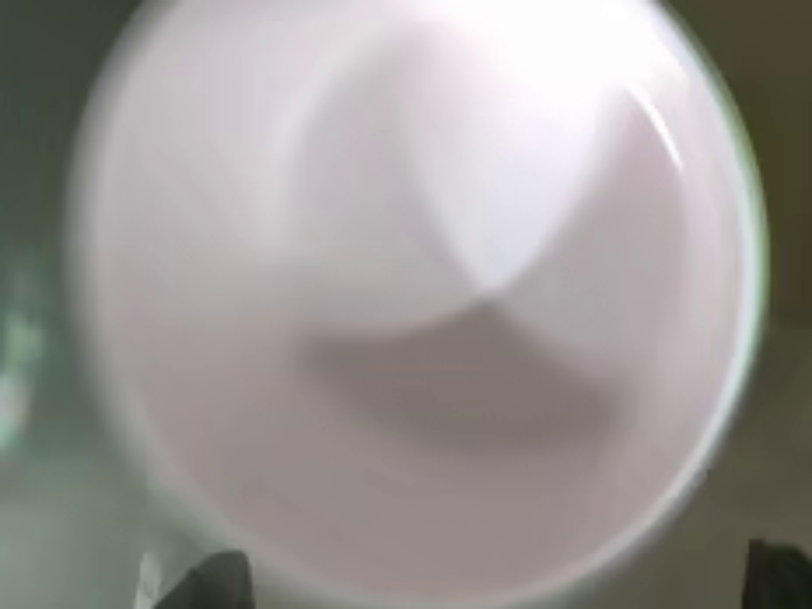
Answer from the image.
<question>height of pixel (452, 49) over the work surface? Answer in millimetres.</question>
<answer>34 mm.</answer>
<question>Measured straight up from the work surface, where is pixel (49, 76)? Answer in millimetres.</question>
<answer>0 mm.</answer>
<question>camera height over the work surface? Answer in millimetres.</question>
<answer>240 mm.</answer>
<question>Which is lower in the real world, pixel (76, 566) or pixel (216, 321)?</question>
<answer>Pixel (76, 566).</answer>
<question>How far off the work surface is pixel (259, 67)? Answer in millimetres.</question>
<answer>52 mm.</answer>
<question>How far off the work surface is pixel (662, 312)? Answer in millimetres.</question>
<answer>28 mm.</answer>
